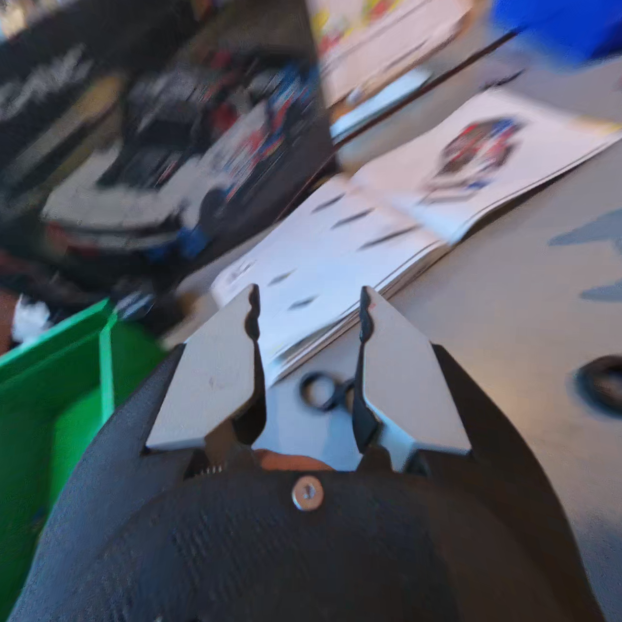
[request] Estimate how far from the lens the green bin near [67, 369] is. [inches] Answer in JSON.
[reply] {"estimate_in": 12.2}
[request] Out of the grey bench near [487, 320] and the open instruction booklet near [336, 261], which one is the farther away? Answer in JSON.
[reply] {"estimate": "open instruction booklet"}
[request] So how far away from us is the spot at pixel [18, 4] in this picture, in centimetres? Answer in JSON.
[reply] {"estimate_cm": 19.6}
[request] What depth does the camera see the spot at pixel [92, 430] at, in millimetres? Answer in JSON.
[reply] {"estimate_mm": 324}
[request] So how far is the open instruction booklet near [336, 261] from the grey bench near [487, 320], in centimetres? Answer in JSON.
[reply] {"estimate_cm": 17.1}
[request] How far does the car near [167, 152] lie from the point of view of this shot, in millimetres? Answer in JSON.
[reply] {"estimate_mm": 284}
